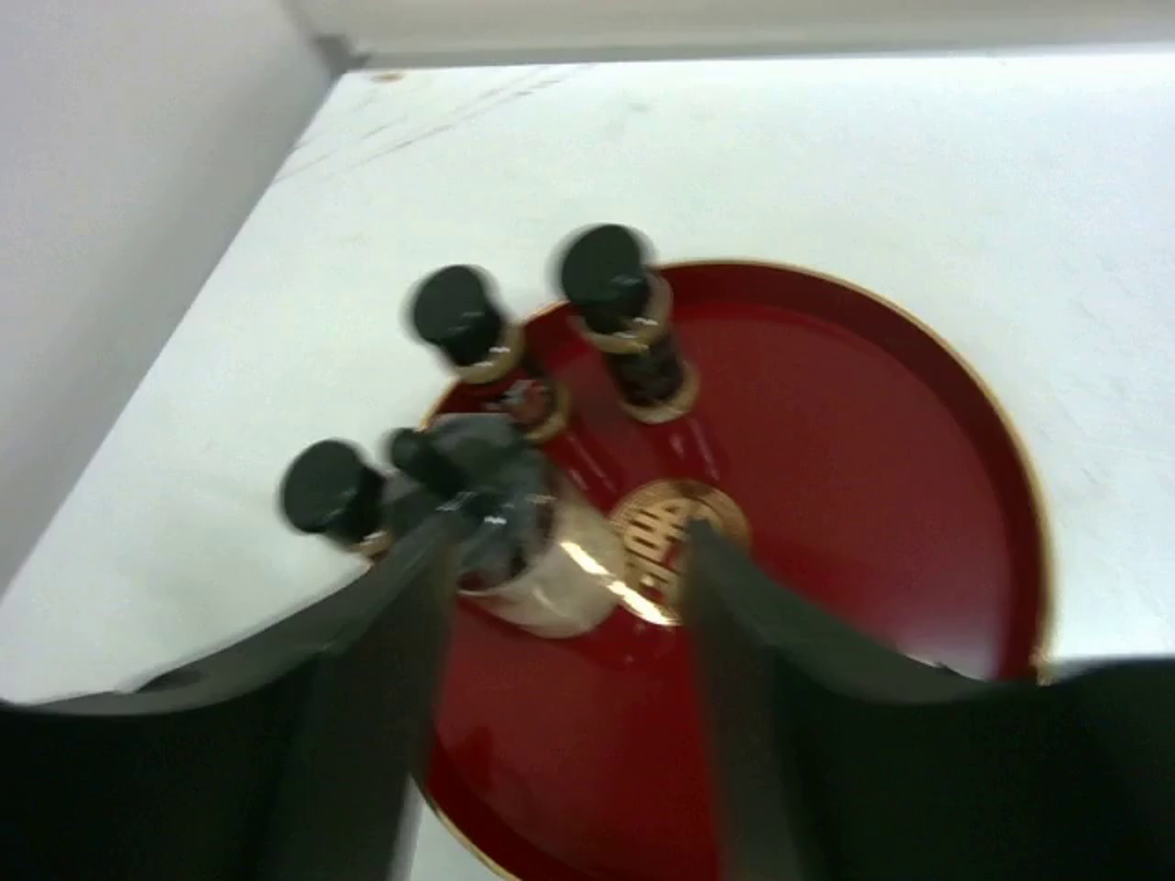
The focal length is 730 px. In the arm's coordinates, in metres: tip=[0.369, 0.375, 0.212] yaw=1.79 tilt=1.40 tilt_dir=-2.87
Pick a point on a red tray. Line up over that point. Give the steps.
Red tray: pixel (838, 430)
Spot straight below the gripper: (719, 700)
Error right in the picture ≈ 0.068 m
Error up in the picture ≈ 0.116 m
Picture right, in the arm's axes = (cos(yaw), sin(yaw)) = (cos(1.79), sin(1.79)) = (-0.217, 0.976)
Picture up, in the arm's axes = (-sin(yaw), cos(yaw)) = (-0.976, -0.217)
Move = error right × picture right + error up × picture up = 0.068 × (-0.217, 0.976) + 0.116 × (-0.976, -0.217) = (-0.128, 0.041) m
Target = tip + move = (0.369, 0.375) + (-0.128, 0.041) = (0.241, 0.416) m
Distance to move = √((-0.128)² + 0.041²) = 0.134 m
Lined up already (within 0.02 m)? 0.134 ≥ 0.02, so no
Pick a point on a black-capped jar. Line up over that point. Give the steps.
Black-capped jar: pixel (621, 301)
Spot straight below the gripper: (719, 700)
Error right in the picture ≈ -0.008 m
Error up in the picture ≈ 0.134 m
Picture right, in the arm's axes = (cos(yaw), sin(yaw)) = (cos(1.79), sin(1.79)) = (-0.217, 0.976)
Picture up, in the arm's axes = (-sin(yaw), cos(yaw)) = (-0.976, -0.217)
Move = error right × picture right + error up × picture up = -0.008 × (-0.217, 0.976) + 0.134 × (-0.976, -0.217) = (-0.129, -0.037) m
Target = tip + move = (0.369, 0.375) + (-0.129, -0.037) = (0.240, 0.338) m
Distance to move = √((-0.129)² + (-0.037)²) = 0.134 m
Lined up already (within 0.02 m)? 0.134 ≥ 0.02, so no
